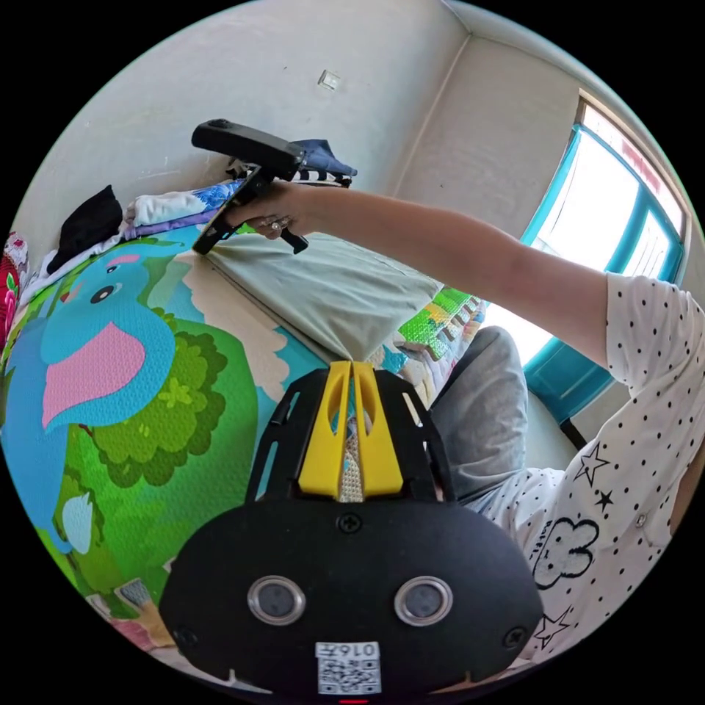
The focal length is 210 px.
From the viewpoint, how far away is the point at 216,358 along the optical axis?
0.193m

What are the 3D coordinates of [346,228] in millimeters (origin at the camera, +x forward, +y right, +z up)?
(229, -9, 162)

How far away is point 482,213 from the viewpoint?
1.307 metres

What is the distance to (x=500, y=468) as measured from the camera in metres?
0.384

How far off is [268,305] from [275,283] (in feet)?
0.185

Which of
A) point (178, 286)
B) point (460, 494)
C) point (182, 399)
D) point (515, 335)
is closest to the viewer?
point (182, 399)

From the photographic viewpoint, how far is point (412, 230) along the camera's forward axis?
7.92 inches

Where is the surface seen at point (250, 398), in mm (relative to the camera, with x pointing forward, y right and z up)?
(180, -99, -38)

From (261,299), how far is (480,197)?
2023 mm

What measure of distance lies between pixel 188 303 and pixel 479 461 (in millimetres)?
644

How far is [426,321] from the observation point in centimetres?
36.3

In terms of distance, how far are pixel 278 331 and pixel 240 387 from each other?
0.088 m

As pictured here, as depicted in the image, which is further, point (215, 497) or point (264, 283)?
point (264, 283)

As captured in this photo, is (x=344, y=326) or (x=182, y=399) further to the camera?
(x=344, y=326)

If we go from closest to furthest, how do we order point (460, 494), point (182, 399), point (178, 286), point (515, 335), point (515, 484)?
point (182, 399), point (178, 286), point (515, 484), point (460, 494), point (515, 335)

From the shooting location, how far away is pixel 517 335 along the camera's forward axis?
1.729m

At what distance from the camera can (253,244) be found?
1.154 feet

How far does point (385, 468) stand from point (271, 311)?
0.252 metres

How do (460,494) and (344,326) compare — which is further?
(460,494)

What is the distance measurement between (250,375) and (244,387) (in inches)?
0.58

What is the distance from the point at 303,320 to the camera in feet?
0.837

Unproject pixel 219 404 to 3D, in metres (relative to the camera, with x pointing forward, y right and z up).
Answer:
(0.165, -0.124, -0.042)

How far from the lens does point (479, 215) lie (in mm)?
1334
